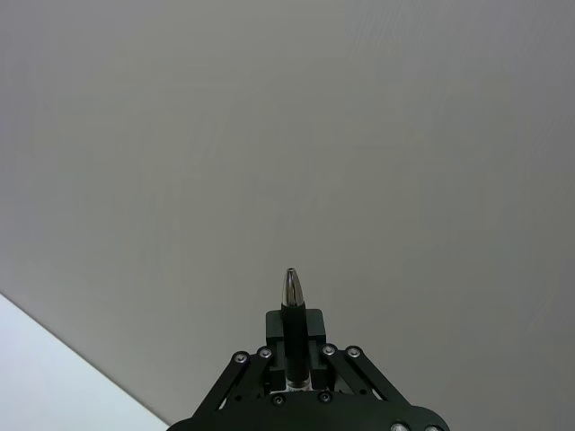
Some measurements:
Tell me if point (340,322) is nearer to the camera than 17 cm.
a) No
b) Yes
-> a
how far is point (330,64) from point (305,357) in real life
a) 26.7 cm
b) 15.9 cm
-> b
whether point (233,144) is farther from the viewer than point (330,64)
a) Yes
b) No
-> a
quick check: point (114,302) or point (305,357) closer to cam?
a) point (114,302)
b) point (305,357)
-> b
